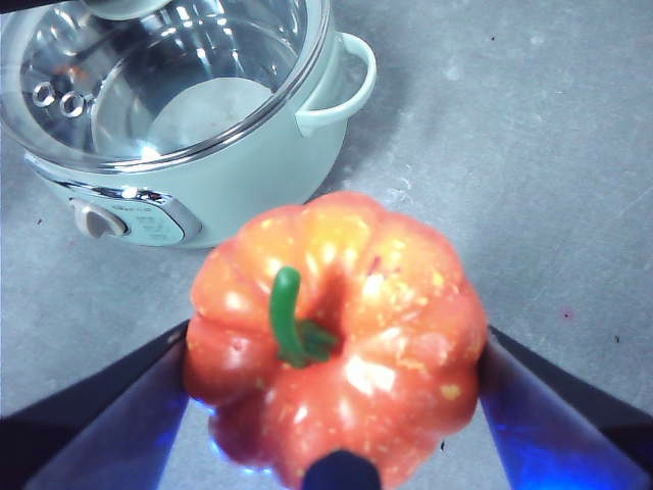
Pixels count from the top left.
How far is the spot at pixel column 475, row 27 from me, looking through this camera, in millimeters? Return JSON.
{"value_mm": 468}

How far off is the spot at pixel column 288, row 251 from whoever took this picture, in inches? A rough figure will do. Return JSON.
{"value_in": 4}

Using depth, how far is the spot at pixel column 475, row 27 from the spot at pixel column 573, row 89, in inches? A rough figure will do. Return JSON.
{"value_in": 5}

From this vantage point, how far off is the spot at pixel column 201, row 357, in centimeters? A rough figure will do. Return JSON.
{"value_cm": 10}

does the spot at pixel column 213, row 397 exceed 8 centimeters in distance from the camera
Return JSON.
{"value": true}

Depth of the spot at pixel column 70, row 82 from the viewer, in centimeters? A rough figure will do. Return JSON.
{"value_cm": 38}

